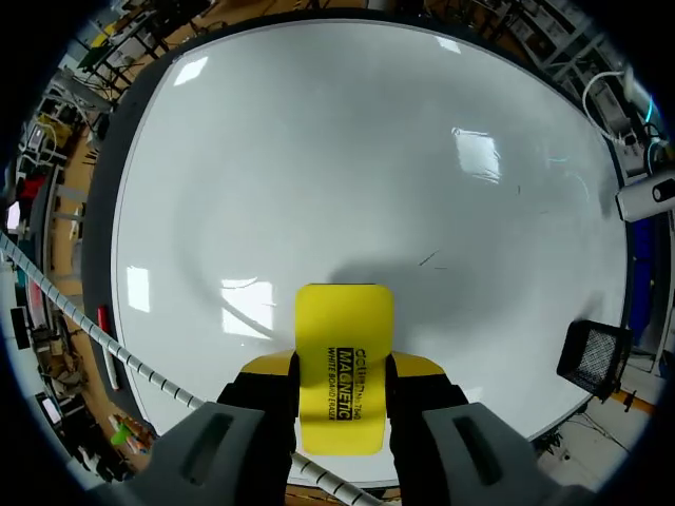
Could you check if the spot at column 235, row 124 is closer to the camera than 24 centimetres?

Yes

Distance of the spot at column 276, row 268 from the lens? Use centimeters. A rough figure will do.

Approx. 16 centimetres

Please tell me the depth of the spot at column 483, row 255 as seen from the camera. Use centimeters. A rough figure will do.

Approx. 16 centimetres

how far away is the spot at column 417, row 322 from the camera in this shot
Use centimeters. A rough figure will do.

Approx. 16 centimetres

How far does the camera sit from the spot at column 334, row 147? Use centimeters. A rough figure will do.

Approx. 16 centimetres

Tell me the distance from the viewpoint to the spot at column 405, row 153. Use centimeters. A rough figure will do.

Approx. 16 centimetres

